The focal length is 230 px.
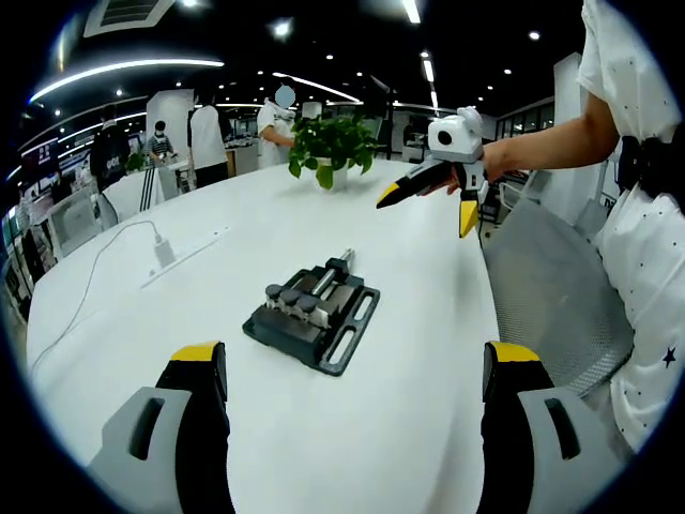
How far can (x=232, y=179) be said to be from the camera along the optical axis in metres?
1.076

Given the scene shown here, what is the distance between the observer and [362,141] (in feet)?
2.420

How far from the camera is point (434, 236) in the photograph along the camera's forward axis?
526 mm

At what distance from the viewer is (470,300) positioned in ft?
1.052

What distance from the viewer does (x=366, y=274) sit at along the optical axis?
37.6cm

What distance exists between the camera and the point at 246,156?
4.521 meters

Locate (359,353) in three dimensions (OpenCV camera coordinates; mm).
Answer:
(9, 117, 237)

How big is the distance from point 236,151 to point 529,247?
213.06 inches

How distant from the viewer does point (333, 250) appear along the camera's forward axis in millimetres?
444

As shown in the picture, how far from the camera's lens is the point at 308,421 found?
161mm

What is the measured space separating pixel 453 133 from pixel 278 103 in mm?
1619

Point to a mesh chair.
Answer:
(545, 280)

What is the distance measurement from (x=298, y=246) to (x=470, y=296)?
0.335m

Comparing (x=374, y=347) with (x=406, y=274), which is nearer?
(x=374, y=347)

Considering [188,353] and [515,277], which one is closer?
[188,353]

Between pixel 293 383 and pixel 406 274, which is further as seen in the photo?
pixel 406 274

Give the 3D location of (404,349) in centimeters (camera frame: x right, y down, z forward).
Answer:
(6.2, 11.7, 24.2)

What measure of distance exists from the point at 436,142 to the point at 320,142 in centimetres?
52.0
